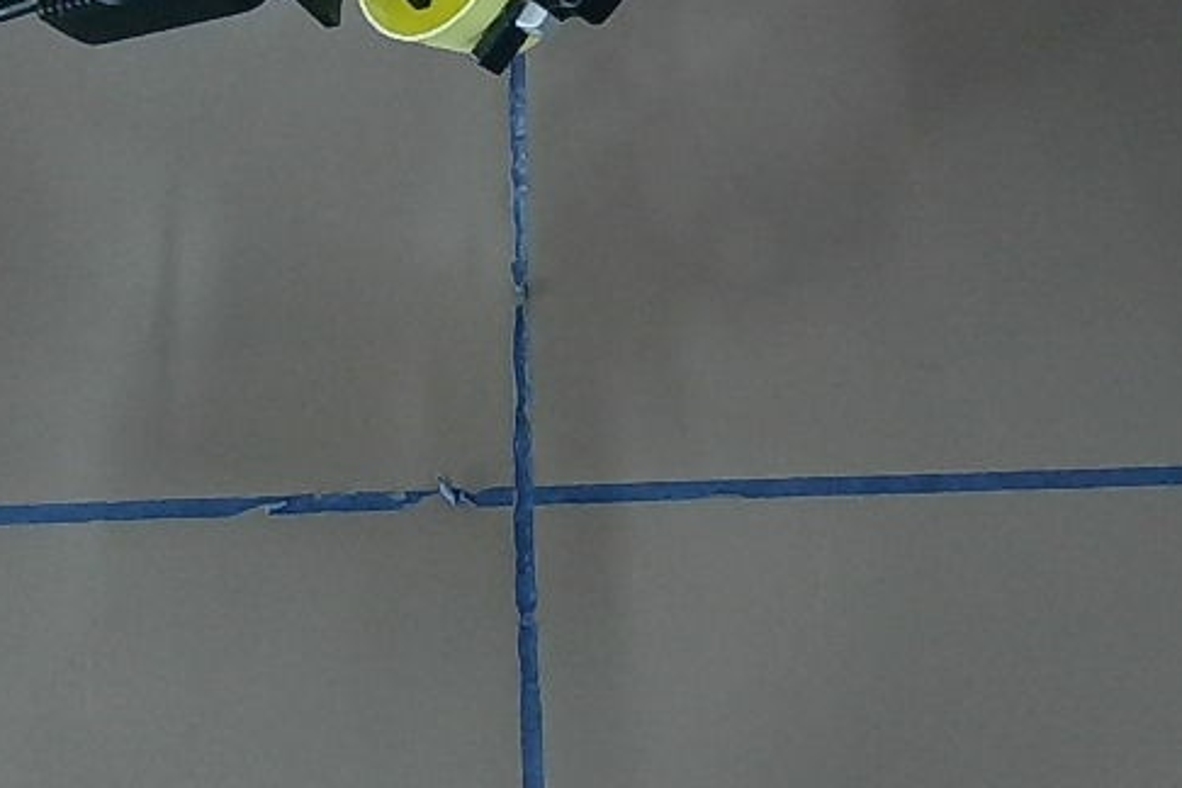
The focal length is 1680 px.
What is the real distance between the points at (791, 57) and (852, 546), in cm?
28.8
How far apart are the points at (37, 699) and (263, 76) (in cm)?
34.9
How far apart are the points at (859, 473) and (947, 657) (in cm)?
10.0
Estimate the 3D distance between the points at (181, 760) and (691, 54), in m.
0.458
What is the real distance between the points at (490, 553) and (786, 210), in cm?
24.6
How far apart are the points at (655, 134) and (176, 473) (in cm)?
31.0
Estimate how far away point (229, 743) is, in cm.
78.1
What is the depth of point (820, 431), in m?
0.855
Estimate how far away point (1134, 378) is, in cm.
87.9
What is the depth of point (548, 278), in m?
0.882
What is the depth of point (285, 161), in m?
0.907
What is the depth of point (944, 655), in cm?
81.1
